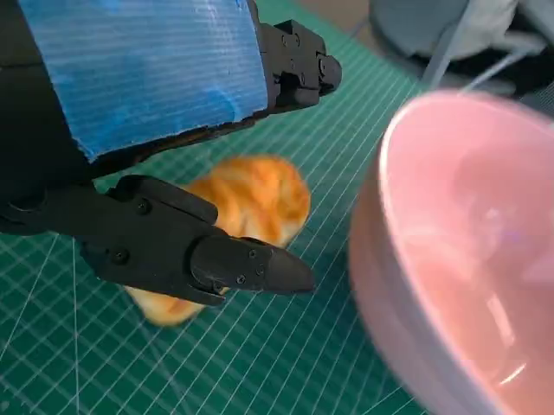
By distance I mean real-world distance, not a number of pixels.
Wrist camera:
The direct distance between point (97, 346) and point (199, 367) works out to 5.0 cm.
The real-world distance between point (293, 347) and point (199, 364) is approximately 5.2 cm.
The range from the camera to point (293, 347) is 19.0 cm.
